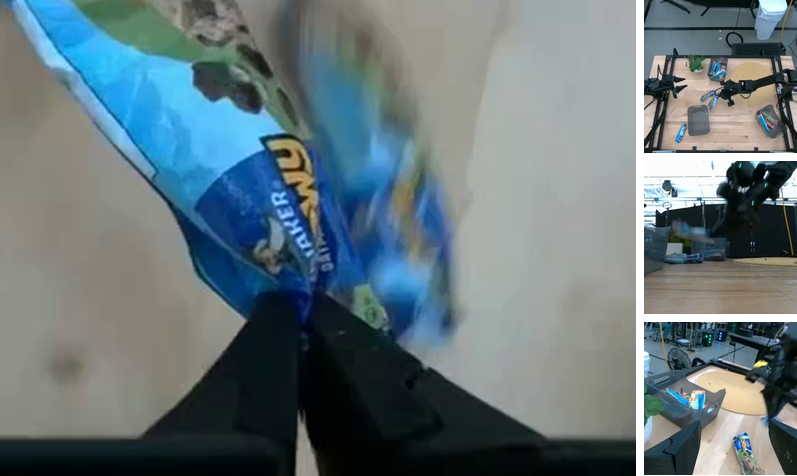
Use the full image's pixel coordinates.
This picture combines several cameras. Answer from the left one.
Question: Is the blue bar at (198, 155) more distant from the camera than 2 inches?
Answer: yes

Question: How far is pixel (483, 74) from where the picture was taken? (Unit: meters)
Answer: Around 0.240 meters.

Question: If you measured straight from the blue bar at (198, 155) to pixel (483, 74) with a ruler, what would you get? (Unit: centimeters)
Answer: Around 16.8 centimeters, point to point.

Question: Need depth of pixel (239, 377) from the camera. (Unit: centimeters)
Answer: I'd estimate 7.0 centimeters.

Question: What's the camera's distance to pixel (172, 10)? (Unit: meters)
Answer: The depth is 0.112 meters.

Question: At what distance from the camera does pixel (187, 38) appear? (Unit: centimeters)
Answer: Approximately 11.0 centimeters.

